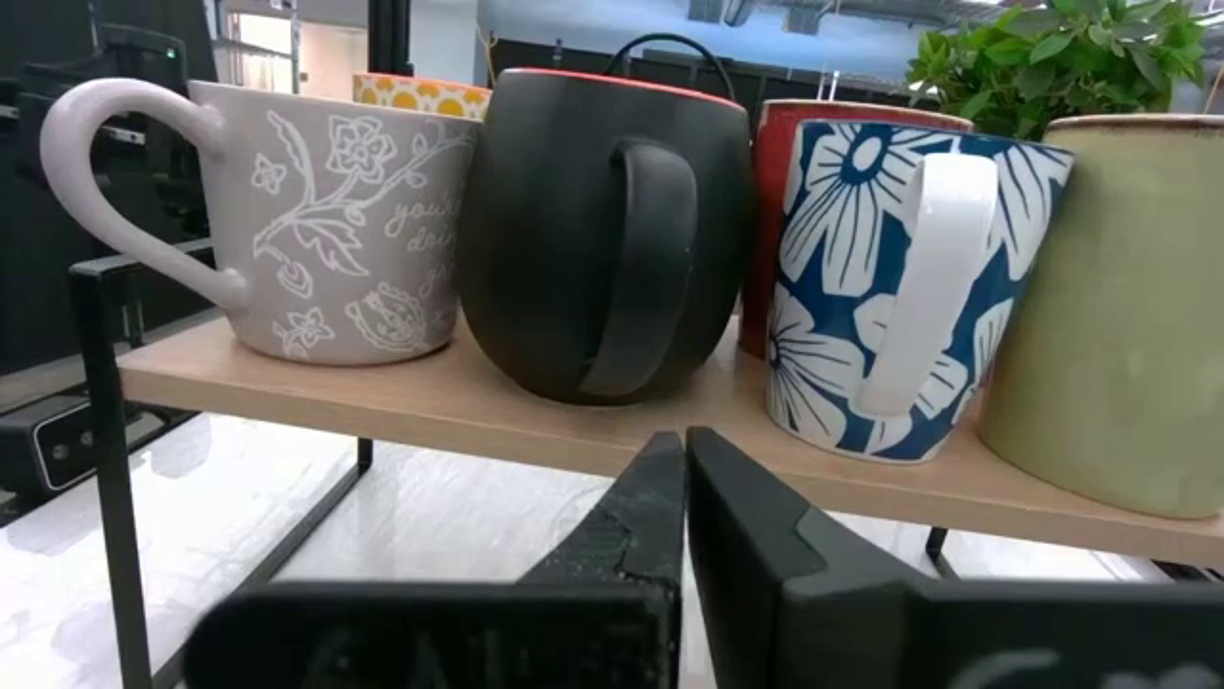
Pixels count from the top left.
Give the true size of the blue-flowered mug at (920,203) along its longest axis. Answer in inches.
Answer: 4.1
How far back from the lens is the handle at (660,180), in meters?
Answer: 0.152
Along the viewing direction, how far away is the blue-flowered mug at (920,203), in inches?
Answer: 6.0
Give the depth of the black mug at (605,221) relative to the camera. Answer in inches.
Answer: 6.8
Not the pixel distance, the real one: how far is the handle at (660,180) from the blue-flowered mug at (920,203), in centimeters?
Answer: 6.5
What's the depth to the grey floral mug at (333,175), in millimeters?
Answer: 187
